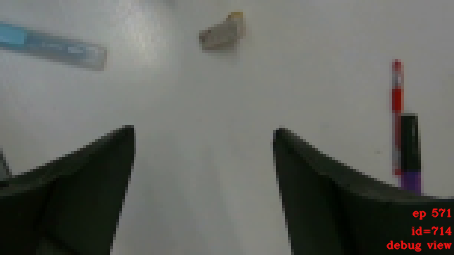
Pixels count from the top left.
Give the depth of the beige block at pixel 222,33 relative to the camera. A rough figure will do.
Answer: 0.31 m
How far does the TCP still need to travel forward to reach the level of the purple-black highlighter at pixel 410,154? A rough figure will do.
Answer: 0.11 m
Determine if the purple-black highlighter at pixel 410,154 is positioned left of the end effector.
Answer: no
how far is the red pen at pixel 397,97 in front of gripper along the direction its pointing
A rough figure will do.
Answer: 0.17 m
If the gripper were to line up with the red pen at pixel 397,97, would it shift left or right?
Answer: right
